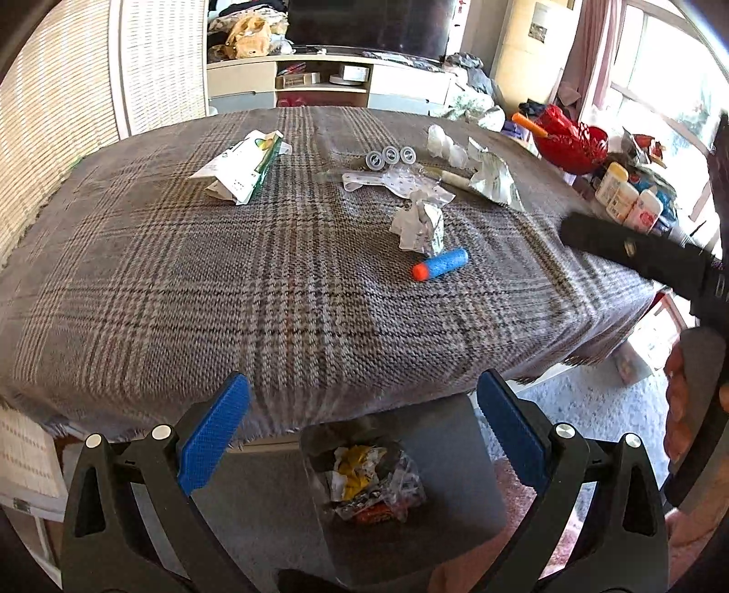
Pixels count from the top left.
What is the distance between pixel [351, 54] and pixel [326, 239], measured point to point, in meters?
1.602
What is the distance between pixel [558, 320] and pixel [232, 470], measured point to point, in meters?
0.516
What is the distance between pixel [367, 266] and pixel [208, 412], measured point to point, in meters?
0.139
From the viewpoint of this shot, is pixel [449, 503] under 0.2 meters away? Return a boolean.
false
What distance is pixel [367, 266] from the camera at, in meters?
0.190
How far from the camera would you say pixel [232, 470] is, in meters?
0.377
